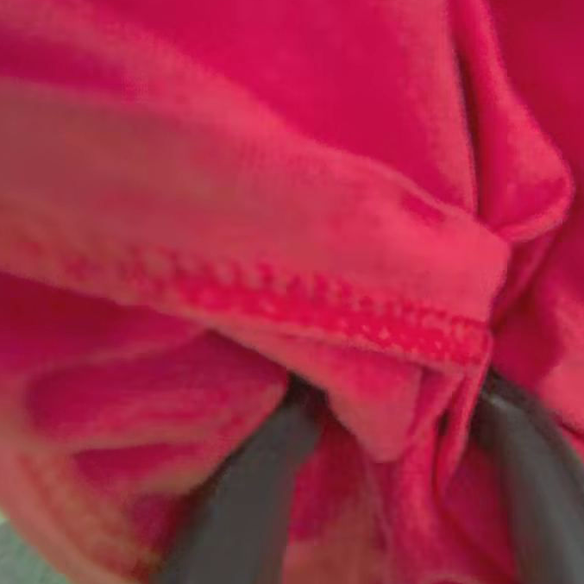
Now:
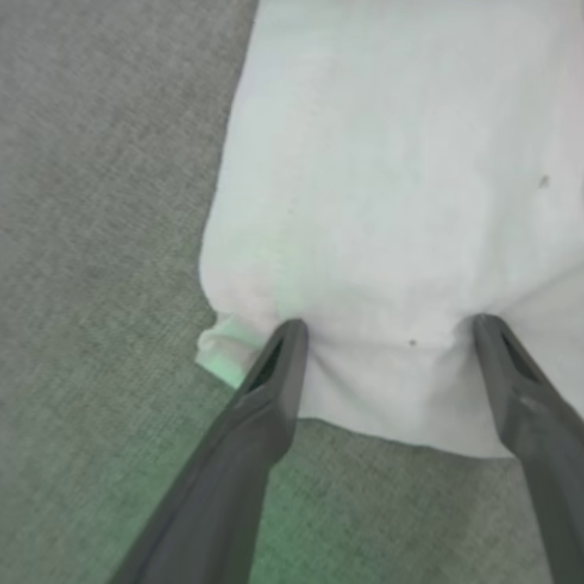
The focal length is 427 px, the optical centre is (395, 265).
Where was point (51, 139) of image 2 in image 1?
out of view
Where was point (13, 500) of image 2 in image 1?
out of view
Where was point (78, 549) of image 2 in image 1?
out of view
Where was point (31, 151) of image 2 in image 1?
out of view
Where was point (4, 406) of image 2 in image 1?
out of view
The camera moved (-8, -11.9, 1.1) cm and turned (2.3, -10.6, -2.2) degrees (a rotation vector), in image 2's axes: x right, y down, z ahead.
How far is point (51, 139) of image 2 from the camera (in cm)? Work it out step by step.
Same point in image 1: out of view, so can't triangulate
Estimated depth ≈ 10.7 cm
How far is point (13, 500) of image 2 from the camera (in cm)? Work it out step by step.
Same point in image 1: out of view, so can't triangulate
Estimated depth ≈ 9.9 cm
